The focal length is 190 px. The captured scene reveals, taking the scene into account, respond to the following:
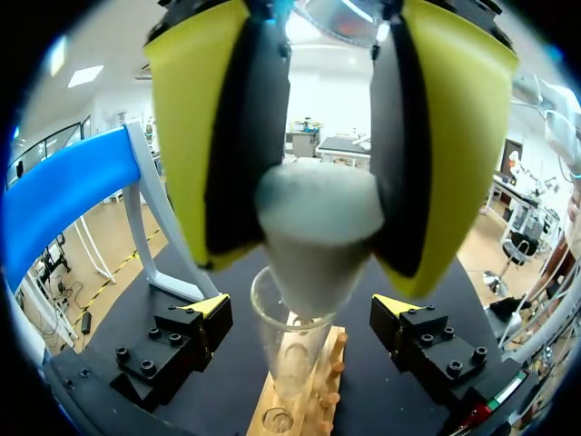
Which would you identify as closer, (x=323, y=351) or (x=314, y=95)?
(x=323, y=351)

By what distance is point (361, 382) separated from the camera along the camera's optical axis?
16.5 centimetres

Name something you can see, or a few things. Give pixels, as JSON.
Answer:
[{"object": "white stopper", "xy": [318, 213]}, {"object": "clear test tube", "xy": [289, 350]}]

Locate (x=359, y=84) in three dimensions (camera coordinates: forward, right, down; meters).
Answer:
(3.797, 1.530, -3.672)

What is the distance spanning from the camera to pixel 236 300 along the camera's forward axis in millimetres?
273

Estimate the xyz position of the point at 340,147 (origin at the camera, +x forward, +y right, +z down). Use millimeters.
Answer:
(1727, 399, -772)

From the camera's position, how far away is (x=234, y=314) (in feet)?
0.822

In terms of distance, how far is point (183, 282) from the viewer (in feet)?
0.893

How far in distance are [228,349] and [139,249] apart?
209 mm

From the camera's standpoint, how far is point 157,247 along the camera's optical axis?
1.530 m

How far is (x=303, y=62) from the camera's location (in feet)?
10.722

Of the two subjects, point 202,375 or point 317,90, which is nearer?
point 202,375

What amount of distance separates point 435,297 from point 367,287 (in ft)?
0.450

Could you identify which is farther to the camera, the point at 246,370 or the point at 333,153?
the point at 333,153

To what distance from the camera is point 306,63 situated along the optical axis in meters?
3.340

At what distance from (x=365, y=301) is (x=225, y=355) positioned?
221 millimetres

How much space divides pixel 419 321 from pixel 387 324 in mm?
23

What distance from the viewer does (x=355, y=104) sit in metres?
4.098
